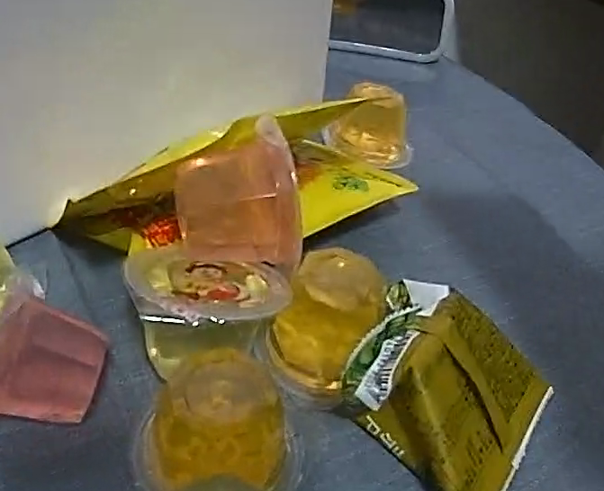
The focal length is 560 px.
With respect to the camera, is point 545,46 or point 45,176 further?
point 545,46

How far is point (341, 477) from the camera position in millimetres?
143

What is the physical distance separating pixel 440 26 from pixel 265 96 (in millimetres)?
198

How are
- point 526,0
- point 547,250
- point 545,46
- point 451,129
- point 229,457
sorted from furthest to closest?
point 545,46, point 526,0, point 451,129, point 547,250, point 229,457

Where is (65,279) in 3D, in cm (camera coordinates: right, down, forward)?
(-8.5, 1.1, 18.7)

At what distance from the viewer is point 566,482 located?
5.99 inches

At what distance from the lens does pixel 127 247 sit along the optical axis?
0.634 ft

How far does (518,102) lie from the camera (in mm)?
383

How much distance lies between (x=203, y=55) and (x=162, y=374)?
136mm

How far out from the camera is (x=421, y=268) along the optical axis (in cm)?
21.7

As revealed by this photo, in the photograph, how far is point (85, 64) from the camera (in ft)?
0.60

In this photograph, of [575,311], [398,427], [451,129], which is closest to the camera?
[398,427]

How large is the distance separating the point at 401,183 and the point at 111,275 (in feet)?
0.40

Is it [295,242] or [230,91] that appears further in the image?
[230,91]

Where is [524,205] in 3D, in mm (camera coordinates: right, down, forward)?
(115, -24, 269)

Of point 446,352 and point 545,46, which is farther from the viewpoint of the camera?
point 545,46

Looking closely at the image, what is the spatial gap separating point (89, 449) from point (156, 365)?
32 mm

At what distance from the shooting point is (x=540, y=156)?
31.8 cm

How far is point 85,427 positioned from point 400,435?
0.09 m

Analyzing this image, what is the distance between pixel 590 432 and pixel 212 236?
143 millimetres

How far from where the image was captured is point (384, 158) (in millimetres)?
277

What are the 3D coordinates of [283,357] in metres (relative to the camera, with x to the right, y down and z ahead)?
(-0.006, 0.034, 0.166)

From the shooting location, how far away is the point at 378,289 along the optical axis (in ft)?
0.54
